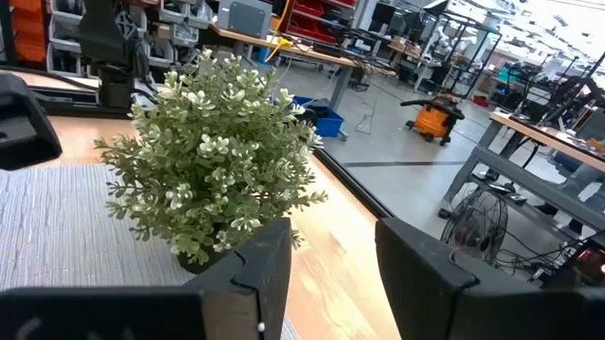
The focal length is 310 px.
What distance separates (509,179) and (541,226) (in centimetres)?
43.5

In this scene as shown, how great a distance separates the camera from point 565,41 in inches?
169.08

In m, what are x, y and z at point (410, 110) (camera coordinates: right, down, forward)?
(1.682, -0.923, 4.820)

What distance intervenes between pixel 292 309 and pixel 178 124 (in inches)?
8.92

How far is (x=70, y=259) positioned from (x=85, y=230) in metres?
0.042

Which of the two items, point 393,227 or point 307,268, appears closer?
point 393,227

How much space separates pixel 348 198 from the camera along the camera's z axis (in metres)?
0.571

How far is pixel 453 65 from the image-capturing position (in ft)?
16.133

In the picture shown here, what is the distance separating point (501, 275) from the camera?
63 mm

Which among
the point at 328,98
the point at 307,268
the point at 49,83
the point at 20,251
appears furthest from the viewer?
the point at 328,98

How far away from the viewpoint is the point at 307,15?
4142 millimetres

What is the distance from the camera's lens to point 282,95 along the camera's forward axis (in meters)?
0.252

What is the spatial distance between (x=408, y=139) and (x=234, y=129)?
12.477ft

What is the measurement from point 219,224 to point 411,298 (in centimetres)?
18.4

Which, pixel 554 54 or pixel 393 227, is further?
pixel 554 54

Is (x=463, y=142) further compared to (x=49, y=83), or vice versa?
(x=463, y=142)

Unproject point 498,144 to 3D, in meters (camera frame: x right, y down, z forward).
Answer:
(1.753, -0.230, 2.738)

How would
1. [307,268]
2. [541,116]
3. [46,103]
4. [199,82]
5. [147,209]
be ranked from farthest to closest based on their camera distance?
[541,116] → [46,103] → [307,268] → [199,82] → [147,209]

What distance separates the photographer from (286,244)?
0.286 ft

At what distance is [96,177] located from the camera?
16.35 inches

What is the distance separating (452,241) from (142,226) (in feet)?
5.555

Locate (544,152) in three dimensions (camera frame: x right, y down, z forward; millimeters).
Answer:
(2313, -164, 2921)

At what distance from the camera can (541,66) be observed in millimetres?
4444
